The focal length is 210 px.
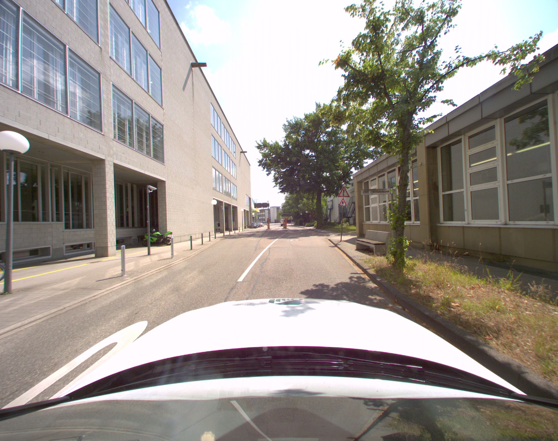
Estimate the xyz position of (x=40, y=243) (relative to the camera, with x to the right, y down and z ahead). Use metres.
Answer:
(-11.13, 1.09, 9.58)

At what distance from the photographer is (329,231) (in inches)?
1019

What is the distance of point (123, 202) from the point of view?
1535 cm

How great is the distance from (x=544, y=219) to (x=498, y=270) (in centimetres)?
207

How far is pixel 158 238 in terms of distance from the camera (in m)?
14.9

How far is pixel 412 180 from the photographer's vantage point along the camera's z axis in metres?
10.3

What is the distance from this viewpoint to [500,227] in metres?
6.10

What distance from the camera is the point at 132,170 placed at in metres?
12.3

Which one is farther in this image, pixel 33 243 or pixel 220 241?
pixel 220 241

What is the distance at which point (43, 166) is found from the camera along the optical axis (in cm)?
1025

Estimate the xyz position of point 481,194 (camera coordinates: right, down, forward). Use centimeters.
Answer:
(826, -102, 870)

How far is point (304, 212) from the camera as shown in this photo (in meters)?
63.8

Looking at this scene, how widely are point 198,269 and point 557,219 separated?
973 centimetres

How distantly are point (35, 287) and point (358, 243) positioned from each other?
432 inches

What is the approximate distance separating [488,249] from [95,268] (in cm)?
1330

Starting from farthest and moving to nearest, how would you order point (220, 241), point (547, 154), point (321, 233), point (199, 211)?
point (321, 233), point (199, 211), point (220, 241), point (547, 154)

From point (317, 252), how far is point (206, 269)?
16.3ft

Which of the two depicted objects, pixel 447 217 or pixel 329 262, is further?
pixel 447 217

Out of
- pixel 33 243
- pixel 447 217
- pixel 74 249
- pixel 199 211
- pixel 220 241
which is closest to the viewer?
pixel 447 217

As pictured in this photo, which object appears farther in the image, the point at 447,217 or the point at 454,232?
the point at 447,217

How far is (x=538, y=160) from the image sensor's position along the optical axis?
8823mm

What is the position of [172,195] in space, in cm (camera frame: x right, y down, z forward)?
(-876, -183, 1653)

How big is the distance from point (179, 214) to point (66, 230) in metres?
7.34
